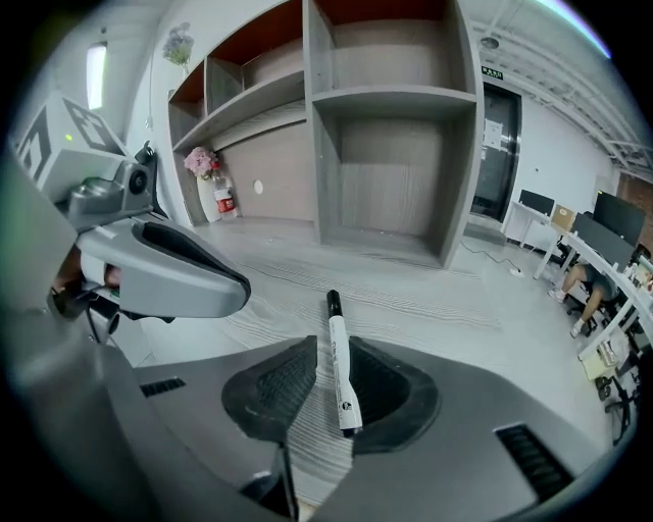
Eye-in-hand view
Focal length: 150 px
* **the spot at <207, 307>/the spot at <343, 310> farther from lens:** the spot at <343, 310>
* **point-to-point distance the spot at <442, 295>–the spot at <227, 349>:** 27.8 cm
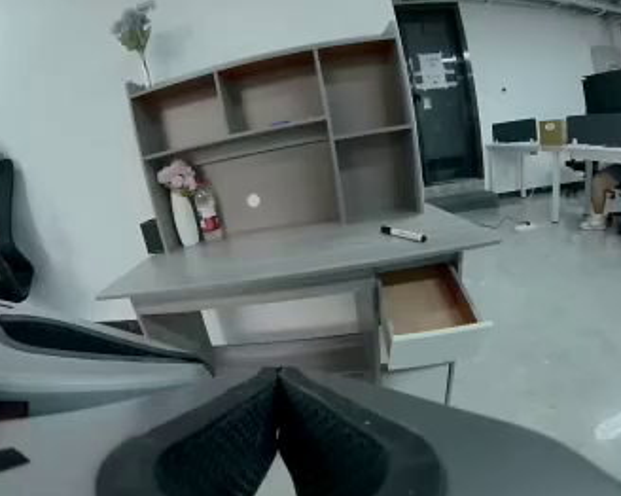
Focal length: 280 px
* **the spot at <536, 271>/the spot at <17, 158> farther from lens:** the spot at <536, 271>
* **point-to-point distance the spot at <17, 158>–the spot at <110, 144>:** 61.2 cm
